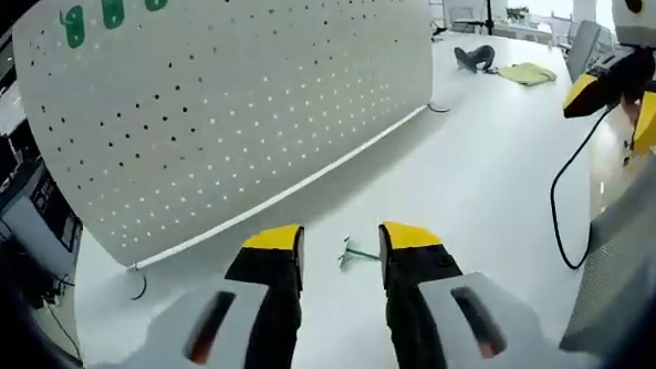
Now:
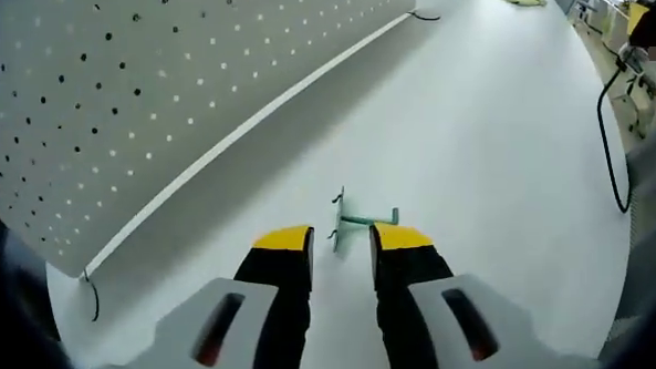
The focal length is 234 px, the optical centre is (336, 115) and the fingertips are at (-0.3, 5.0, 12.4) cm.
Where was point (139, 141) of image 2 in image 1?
[199, 183]
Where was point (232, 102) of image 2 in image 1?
[269, 168]
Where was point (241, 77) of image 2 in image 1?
[278, 153]
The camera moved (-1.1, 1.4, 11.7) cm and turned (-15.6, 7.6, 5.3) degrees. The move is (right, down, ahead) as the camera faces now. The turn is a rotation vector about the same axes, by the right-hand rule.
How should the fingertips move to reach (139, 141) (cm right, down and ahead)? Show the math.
In image 1: (199, 183)
Lens distortion: too large to triangulate
Depth ≈ 14.4 cm
Right of the camera ≈ -16.6 cm
Down from the camera ≈ 2.1 cm
From the fingertips = (right, down, depth) - fingertips = (-16.6, 2.1, 14.4) - (-0.3, 5.0, 12.4) = (-16.3, -2.9, 2.0) cm
Between the fingers? no
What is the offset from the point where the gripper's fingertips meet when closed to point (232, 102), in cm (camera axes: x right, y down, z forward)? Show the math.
In image 1: (269, 168)
Lens distortion: too large to triangulate
Depth ≈ 20.9 cm
Right of the camera ≈ -10.0 cm
Down from the camera ≈ -1.3 cm
From the fingertips = (right, down, depth) - fingertips = (-10.0, -1.3, 20.9) - (-0.3, 5.0, 12.4) = (-9.7, -6.3, 8.5) cm
Between the fingers? no
